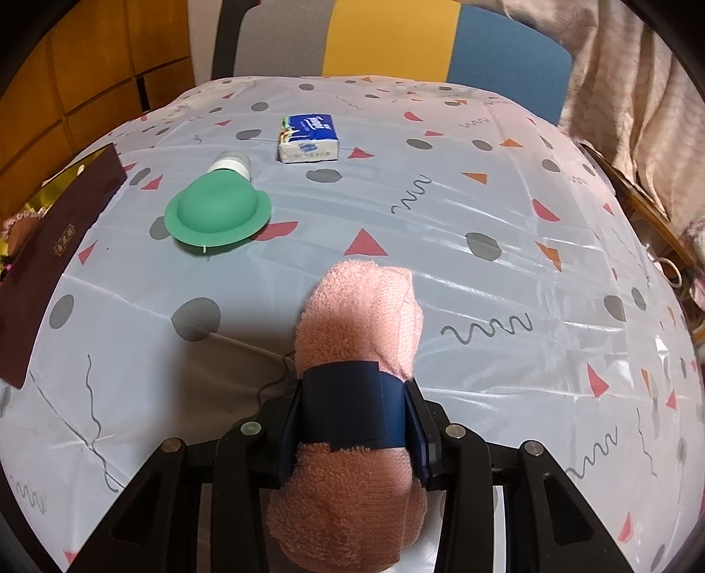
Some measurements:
range to the rolled pink towel at x=361, y=308	10 cm
range to the green brush at x=216, y=211	14 cm
range to the surface at x=152, y=269	14 cm
range to the surface at x=171, y=311	13 cm
range to the surface at x=215, y=214	14 cm
range to the surface at x=157, y=188	19 cm
